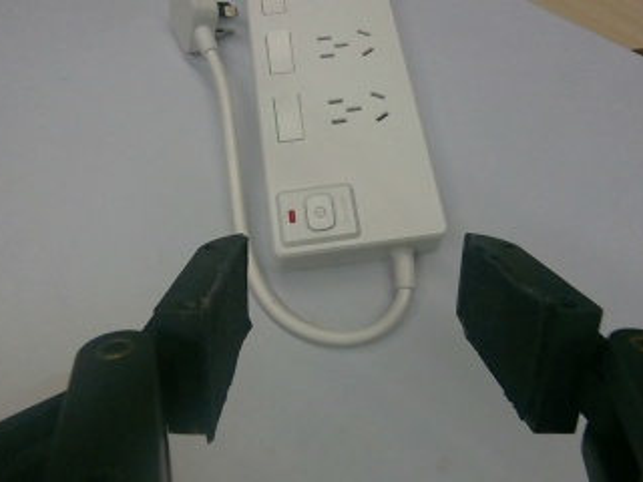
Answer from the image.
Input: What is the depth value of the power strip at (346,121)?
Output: 0.233 meters.
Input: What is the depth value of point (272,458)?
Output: 0.201 meters.
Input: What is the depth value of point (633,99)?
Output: 0.260 meters.
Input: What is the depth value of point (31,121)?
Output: 0.264 meters.
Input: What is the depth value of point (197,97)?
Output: 0.268 meters.
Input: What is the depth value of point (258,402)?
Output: 0.209 meters.
